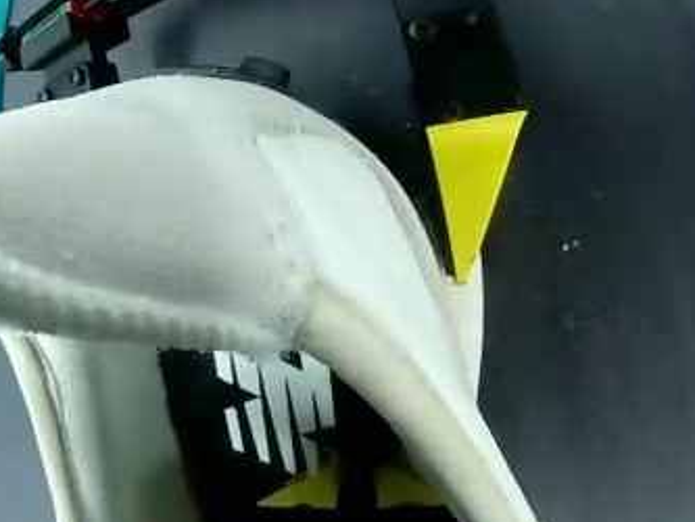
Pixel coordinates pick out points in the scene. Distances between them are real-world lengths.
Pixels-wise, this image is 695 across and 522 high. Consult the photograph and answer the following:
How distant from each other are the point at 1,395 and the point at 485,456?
262 mm

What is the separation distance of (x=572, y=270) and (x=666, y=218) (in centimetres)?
3.6

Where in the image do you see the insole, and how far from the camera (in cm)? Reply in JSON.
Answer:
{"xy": [297, 412], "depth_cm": 10.2}

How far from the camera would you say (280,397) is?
102 millimetres

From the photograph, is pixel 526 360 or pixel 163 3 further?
pixel 163 3

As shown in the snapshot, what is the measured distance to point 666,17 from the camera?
4.07 inches

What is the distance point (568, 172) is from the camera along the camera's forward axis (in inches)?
4.52

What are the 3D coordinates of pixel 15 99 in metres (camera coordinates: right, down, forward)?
(-0.180, -0.092, 0.178)

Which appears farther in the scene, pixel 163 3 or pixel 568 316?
pixel 163 3

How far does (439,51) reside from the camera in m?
0.08

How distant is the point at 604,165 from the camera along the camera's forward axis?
0.11 meters

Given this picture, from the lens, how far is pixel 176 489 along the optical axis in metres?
0.09

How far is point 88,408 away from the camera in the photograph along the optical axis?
0.217 feet

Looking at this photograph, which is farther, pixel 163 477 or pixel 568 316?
pixel 568 316

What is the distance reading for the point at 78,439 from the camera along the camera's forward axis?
64 mm

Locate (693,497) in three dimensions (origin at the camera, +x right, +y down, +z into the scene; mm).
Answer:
(121, 80, 101)

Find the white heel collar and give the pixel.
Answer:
(109, 222)

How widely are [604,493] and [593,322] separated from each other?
0.192 ft

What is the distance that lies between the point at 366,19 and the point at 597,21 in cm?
7.6
